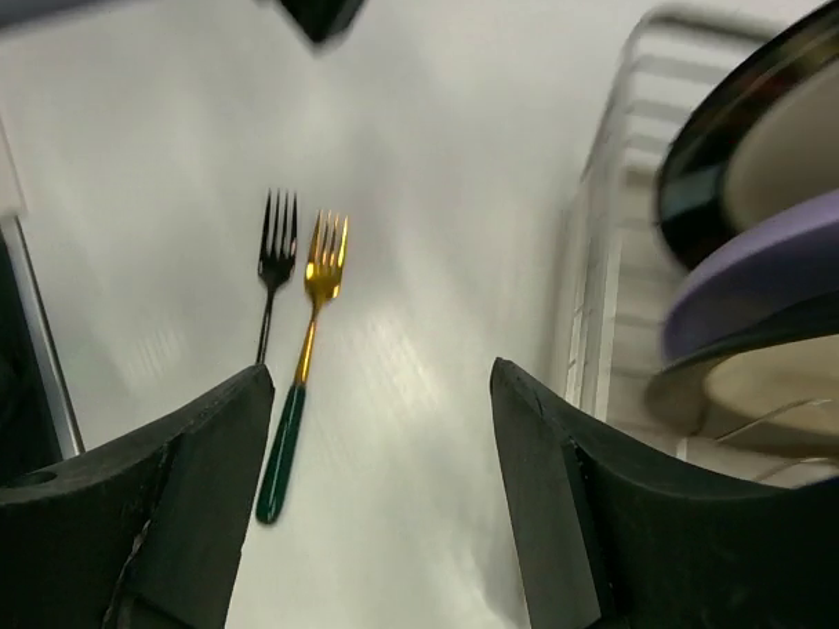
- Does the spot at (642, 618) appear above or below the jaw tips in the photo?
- below
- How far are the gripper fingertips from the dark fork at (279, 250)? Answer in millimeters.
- about 232 millimeters
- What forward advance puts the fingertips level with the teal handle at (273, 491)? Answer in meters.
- about 0.038 meters
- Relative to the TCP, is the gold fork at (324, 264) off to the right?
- no
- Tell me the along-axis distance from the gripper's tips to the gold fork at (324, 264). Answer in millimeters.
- about 170 millimeters
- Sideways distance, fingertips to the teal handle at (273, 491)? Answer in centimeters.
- left by 6.8 centimeters
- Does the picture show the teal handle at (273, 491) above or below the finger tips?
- below
